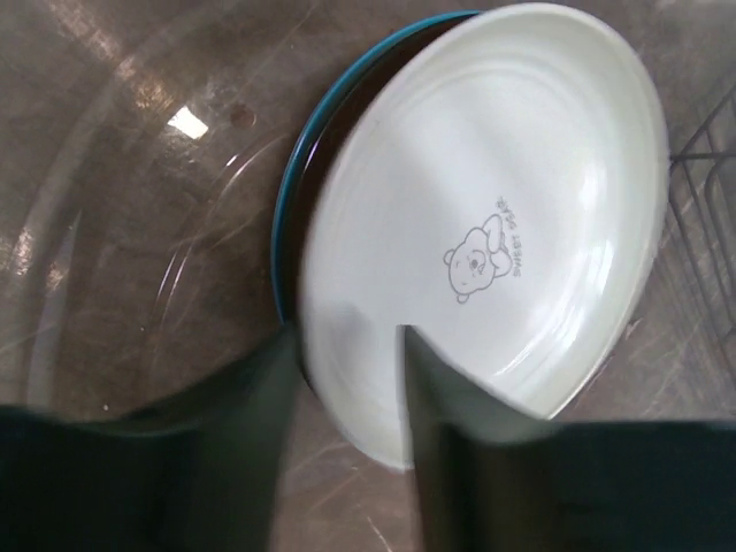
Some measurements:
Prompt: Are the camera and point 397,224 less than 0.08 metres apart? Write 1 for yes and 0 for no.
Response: 0

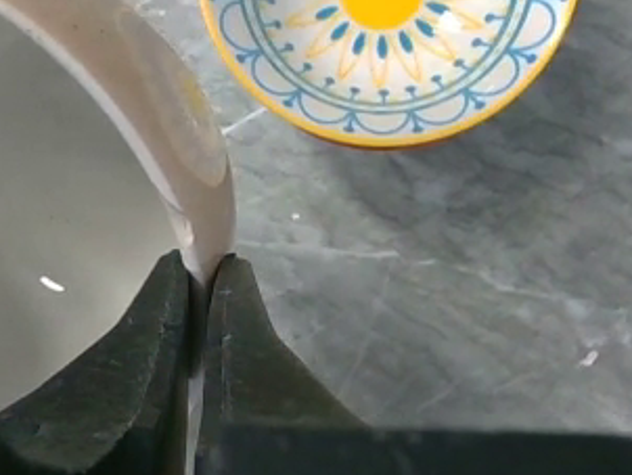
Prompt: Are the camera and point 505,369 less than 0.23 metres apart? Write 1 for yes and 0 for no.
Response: 0

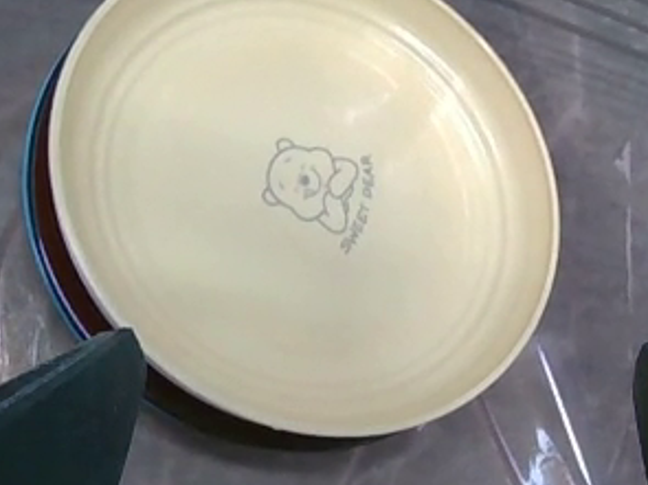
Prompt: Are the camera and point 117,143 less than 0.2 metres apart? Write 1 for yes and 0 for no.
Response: 0

